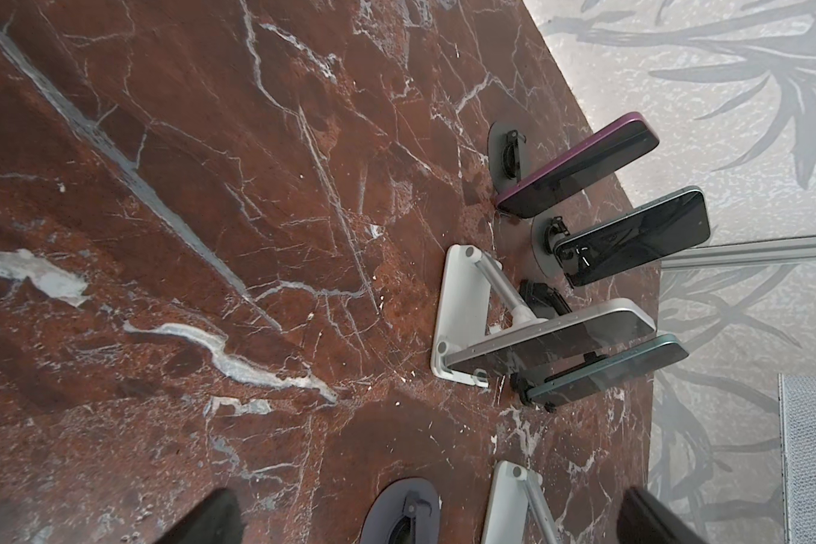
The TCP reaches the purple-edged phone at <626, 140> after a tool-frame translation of 174 mm to the right, 32 mm up and 300 mm forward.
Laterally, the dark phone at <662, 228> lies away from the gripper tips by 244 mm to the right.
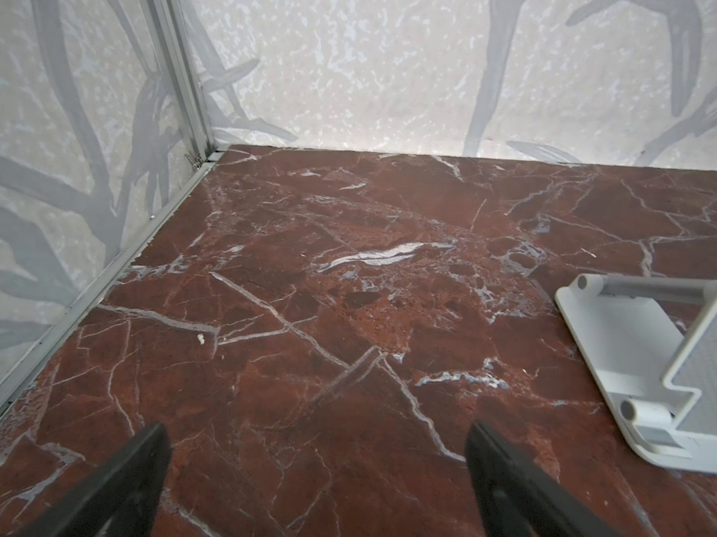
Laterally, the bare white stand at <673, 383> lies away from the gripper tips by 170 mm to the right.
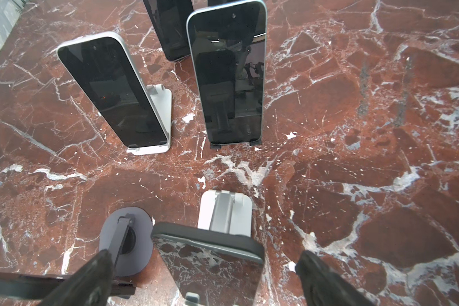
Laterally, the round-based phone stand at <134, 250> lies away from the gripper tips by 90 mm to the left.
